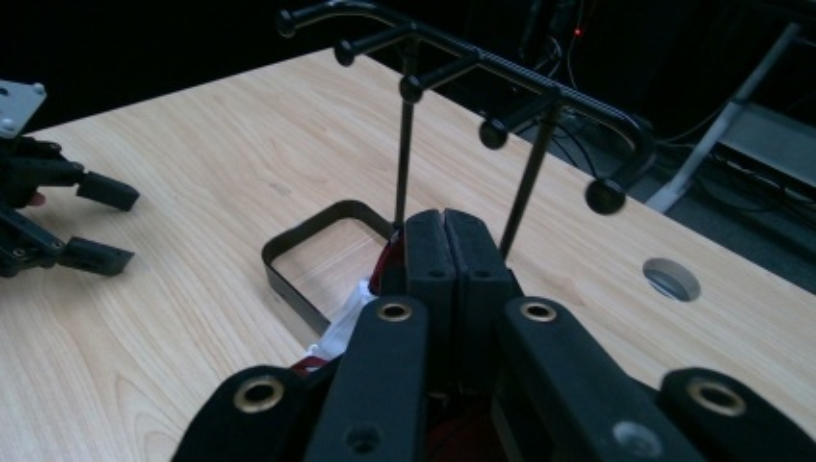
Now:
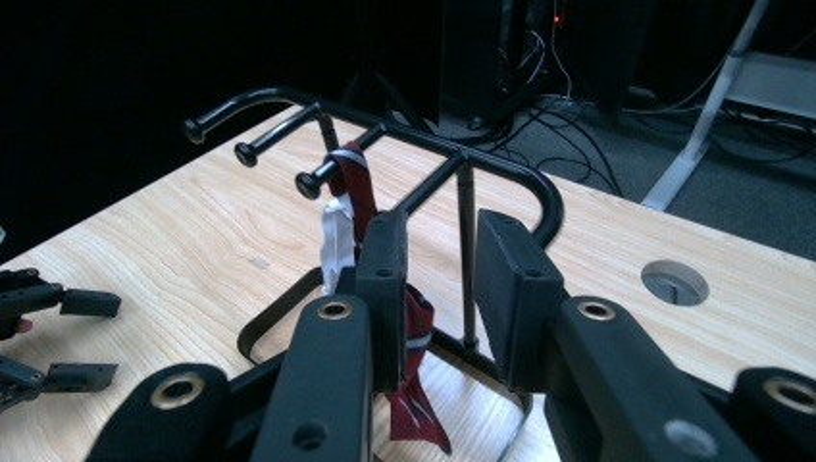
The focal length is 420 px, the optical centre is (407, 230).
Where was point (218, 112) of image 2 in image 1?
[315, 9]
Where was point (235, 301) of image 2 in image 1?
[255, 219]
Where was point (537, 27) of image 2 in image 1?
[558, 35]
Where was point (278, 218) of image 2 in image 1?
[302, 151]
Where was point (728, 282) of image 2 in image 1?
[718, 287]
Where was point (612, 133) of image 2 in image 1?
[607, 154]
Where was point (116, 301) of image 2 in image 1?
[134, 195]
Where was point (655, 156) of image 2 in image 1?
[642, 183]
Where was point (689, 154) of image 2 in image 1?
[674, 188]
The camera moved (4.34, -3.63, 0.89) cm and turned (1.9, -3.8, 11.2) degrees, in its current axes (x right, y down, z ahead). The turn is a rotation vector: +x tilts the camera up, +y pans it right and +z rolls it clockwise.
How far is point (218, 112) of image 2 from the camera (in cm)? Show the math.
Same point in image 1: (315, 9)
Lens distortion: small
Without the rotation = (315, 9) rotated by (-1.9, 3.8, -11.2) degrees = (307, 48)
Shift in x = 307 - 218 = 89 px
Pixels from centre = 307 - 407 = -100 px
Depth = (focal length * move right - pixels from centre * move ahead) / shift = (420 * 4.34 - (-100) * 0.89) / 89 = (1822.8 - (-89)) / 89 = 1911.8 / 89 = 21.5 cm
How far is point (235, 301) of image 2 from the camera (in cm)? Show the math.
Same point in image 1: (255, 219)
Lens distortion: small
Without the rotation = (255, 219) rotated by (-1.9, 3.8, -11.2) degrees = (288, 259)
Shift in x = 288 - 235 = 53 px
Pixels from centre = 288 - 407 = -119 px
Depth = (focal length * move right - pixels from centre * move ahead) / shift = (420 * 4.34 - (-119) * 0.89) / 53 = (1822.8 - (-105.91)) / 53 = 1928.71 / 53 = 36.4 cm
